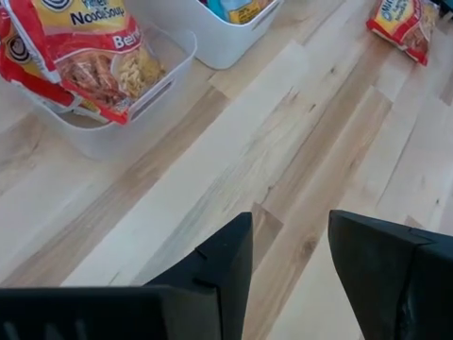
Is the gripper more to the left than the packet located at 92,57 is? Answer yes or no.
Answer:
No
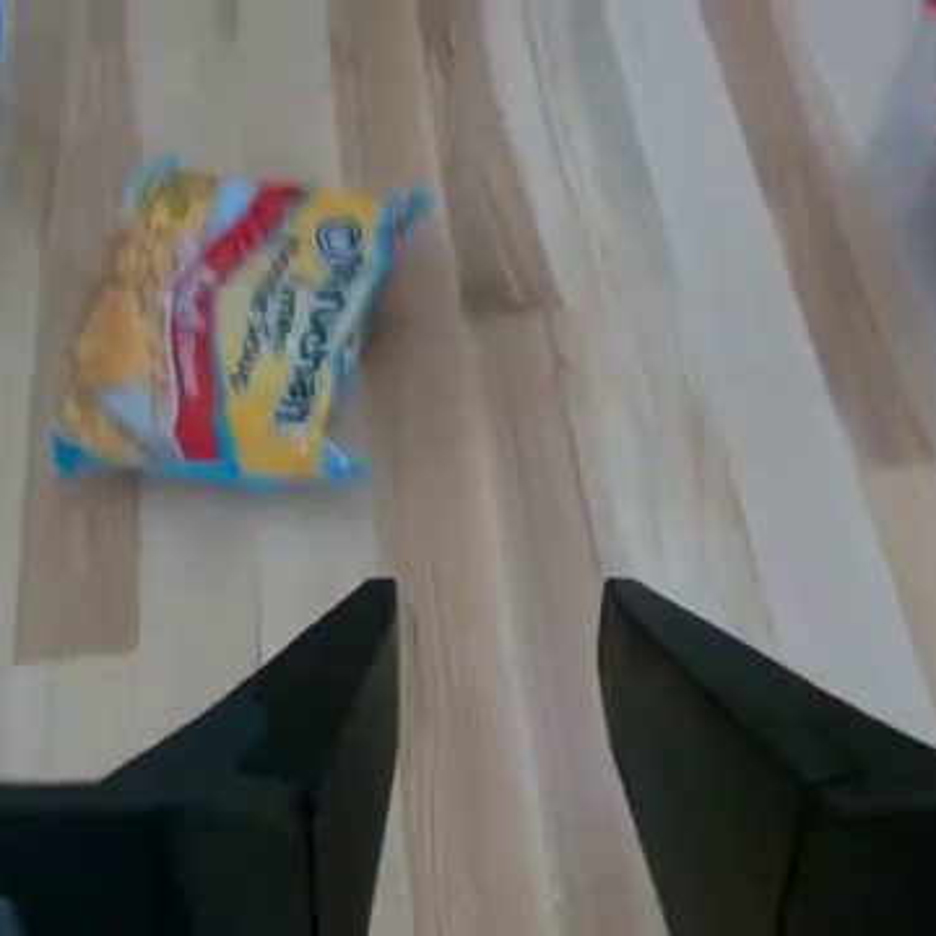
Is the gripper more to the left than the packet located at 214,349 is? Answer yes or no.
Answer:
No
